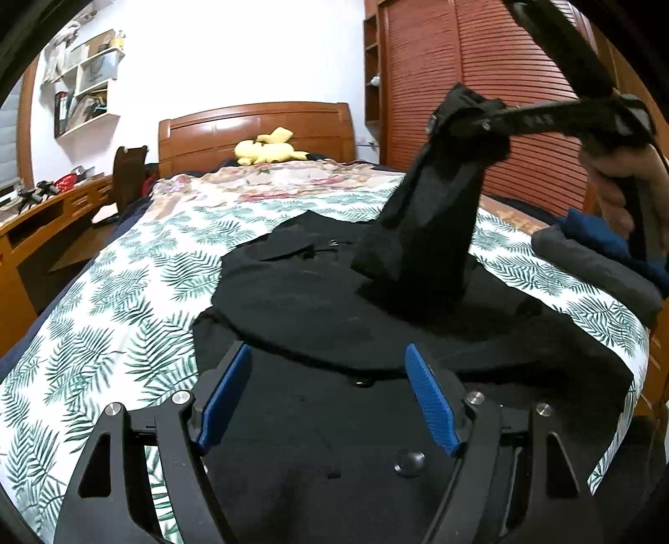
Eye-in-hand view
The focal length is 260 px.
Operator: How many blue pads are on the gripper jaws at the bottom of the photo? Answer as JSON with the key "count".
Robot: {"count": 2}
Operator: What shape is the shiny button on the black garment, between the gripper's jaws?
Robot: The button is round.
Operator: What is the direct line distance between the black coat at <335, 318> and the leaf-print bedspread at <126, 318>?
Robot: 317 mm
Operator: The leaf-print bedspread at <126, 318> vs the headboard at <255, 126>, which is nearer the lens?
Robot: the leaf-print bedspread
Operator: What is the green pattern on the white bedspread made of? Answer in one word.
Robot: Leaves
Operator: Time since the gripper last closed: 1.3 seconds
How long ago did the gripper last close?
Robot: The gripper last closed 1.3 seconds ago.
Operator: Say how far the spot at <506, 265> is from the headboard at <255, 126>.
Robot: 1726 mm
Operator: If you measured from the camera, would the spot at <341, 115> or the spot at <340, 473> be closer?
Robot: the spot at <340, 473>
